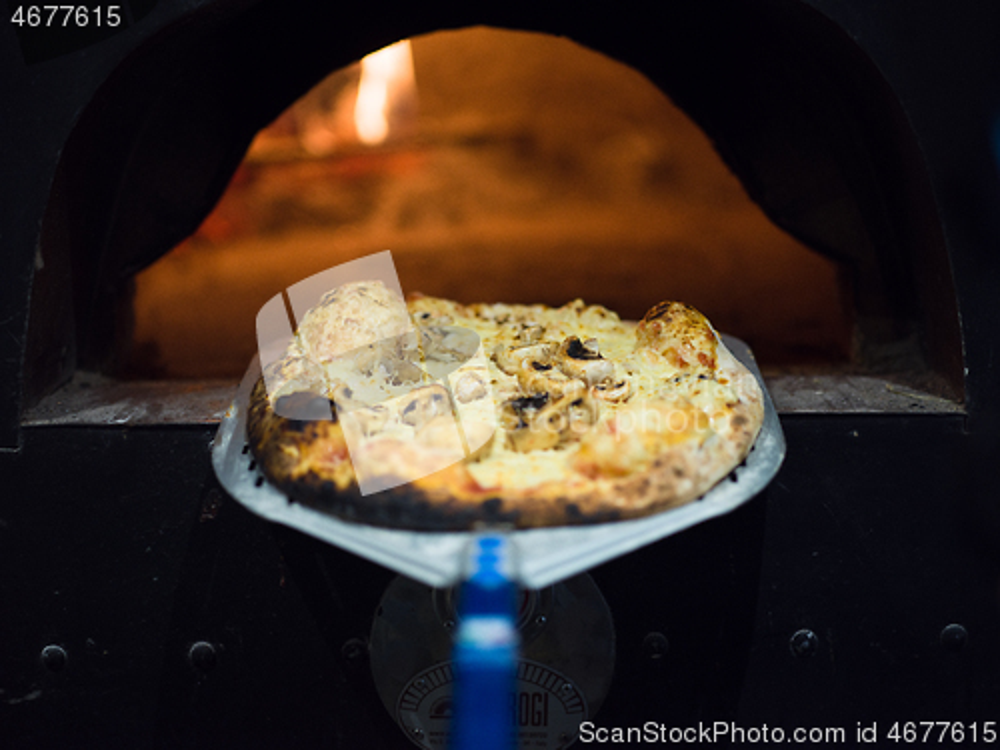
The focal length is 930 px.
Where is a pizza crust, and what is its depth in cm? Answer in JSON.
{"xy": [509, 471], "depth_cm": 55.1}
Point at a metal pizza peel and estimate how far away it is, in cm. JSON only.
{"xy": [525, 545], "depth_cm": 51.5}
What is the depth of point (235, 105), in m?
0.781
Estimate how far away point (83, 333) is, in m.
0.759
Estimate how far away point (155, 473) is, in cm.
66.2
